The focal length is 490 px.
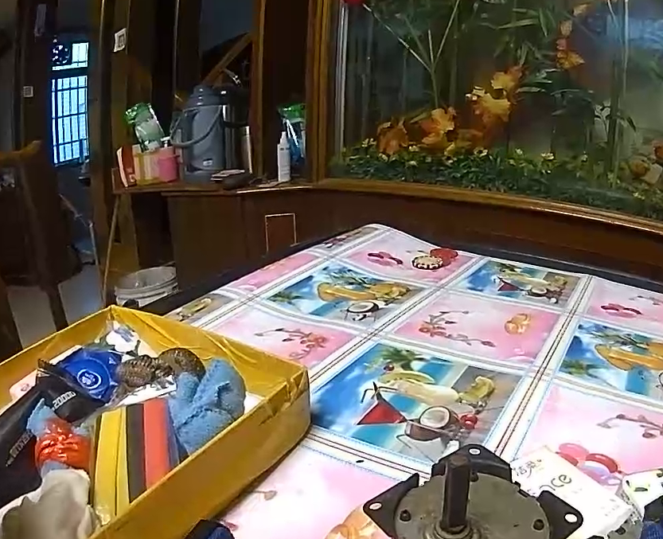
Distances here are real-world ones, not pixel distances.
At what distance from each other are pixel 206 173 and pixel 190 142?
135 mm

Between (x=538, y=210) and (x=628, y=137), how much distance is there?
328 millimetres

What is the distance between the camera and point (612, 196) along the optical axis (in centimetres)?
118.2

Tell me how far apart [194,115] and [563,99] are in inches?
47.21

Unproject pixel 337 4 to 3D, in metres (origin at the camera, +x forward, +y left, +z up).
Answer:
(1.432, 0.027, 0.849)

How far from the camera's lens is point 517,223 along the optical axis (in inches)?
49.51

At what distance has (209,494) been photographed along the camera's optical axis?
0.232 meters

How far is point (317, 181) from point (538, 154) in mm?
661

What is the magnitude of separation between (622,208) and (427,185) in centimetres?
54.9

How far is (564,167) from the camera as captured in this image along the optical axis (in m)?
1.228

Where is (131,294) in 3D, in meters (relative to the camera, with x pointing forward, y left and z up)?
(1.841, 0.782, -0.060)

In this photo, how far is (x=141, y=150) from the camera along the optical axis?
1888mm

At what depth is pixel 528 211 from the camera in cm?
123.5

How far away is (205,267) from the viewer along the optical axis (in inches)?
66.61

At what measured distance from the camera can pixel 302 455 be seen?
28.5 centimetres

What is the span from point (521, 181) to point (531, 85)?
0.276 metres

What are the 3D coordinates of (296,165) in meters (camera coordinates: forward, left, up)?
(1.604, 0.122, 0.341)

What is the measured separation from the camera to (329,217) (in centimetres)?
153.9
